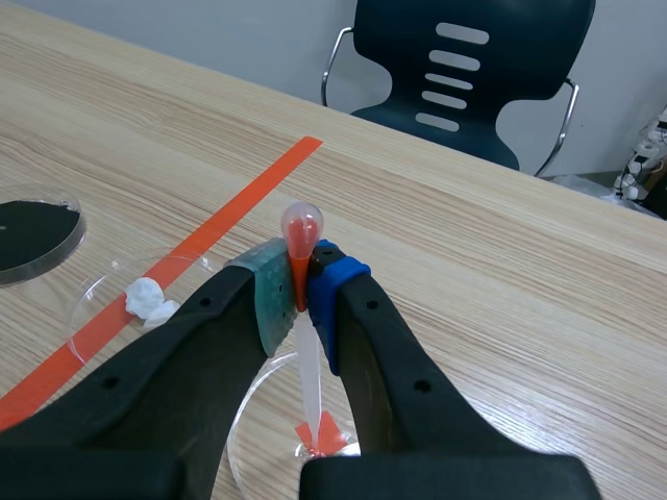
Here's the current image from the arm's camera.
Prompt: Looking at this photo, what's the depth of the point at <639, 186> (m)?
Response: 1.451 meters

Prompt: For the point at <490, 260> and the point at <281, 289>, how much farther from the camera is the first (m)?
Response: 0.188 meters

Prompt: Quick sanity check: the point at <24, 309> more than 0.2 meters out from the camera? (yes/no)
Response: yes

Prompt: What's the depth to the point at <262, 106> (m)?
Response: 0.431 meters

